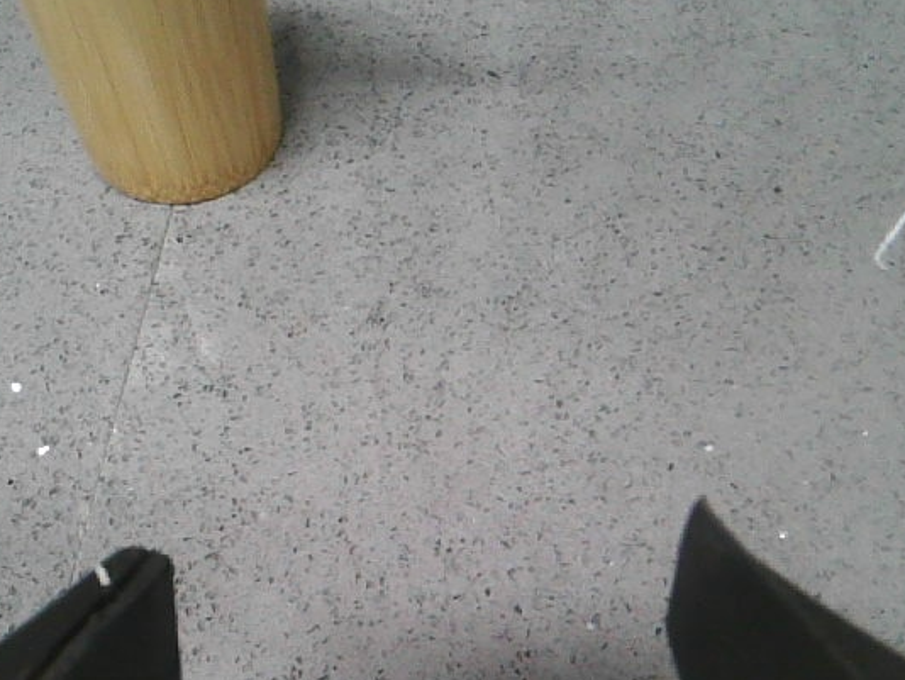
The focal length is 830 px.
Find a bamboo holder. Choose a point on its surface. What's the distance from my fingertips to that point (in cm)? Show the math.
Where the fingertips would meet: at (424, 601), depth: about 11.7 cm
Bamboo holder: at (161, 68), depth: about 27.3 cm
Forward = object depth - fingertip depth = 27.3 - 11.7 = 15.6 cm
Right of the fingertips: about -8.1 cm
Down from the fingertips: about -13.0 cm
Straight-line distance = sqrt(forward^2 + right^2 + down^2) = sqrt(15.6^2 + (-8.1)^2 + (-13.0)^2) = 21.9 cm
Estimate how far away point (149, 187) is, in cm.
32.0
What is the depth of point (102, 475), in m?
0.274
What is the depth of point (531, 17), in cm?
38.3
